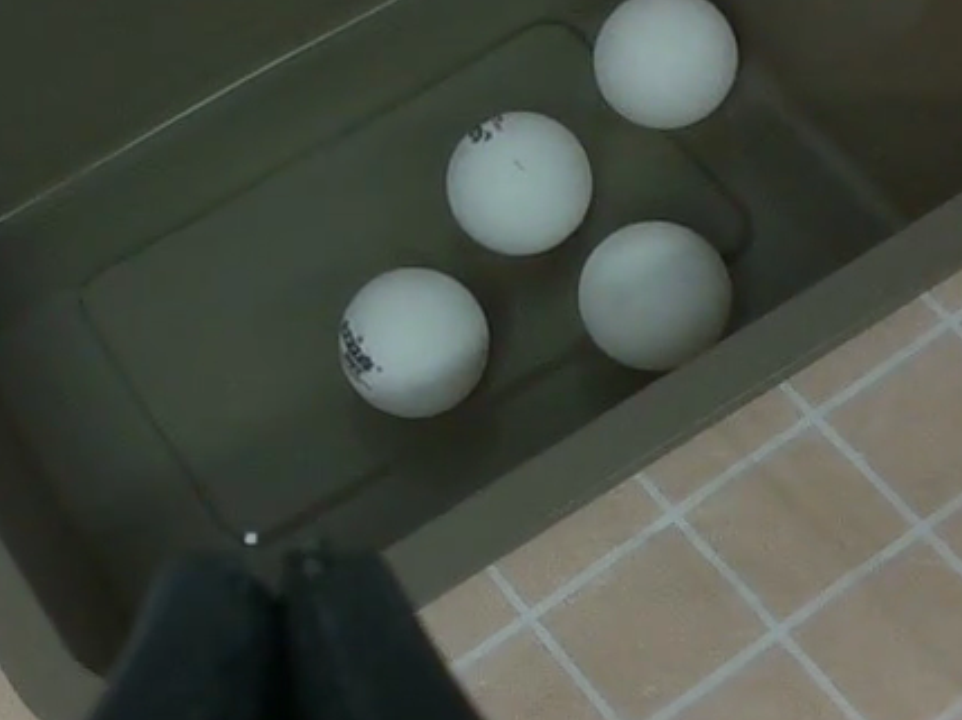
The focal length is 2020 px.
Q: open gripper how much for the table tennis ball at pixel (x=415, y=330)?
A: Roughly 3.9 cm.
